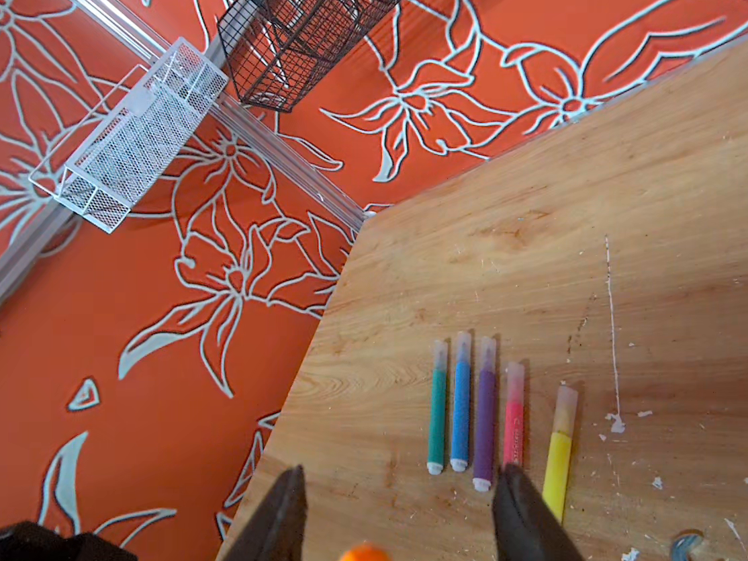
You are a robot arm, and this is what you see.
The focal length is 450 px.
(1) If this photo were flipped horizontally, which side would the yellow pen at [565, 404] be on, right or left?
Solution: left
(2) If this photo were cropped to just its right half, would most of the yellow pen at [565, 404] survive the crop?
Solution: yes
